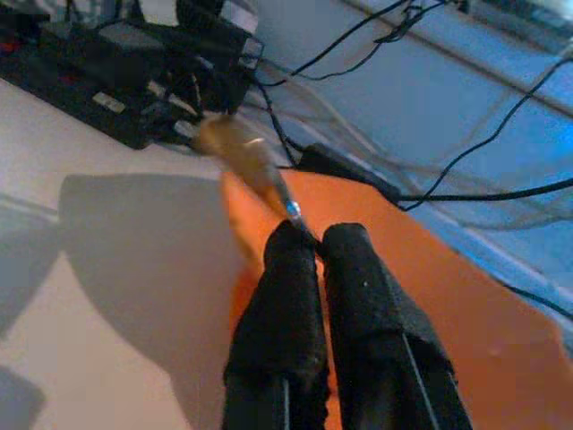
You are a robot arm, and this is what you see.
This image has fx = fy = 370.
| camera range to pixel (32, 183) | 210 mm |
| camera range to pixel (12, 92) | 285 mm |
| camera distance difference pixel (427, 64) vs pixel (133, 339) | 264 mm |
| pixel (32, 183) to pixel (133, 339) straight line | 122 mm |
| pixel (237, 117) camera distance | 514 mm |
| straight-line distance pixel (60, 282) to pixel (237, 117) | 391 mm |
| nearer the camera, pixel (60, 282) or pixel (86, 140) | Pixel (60, 282) |
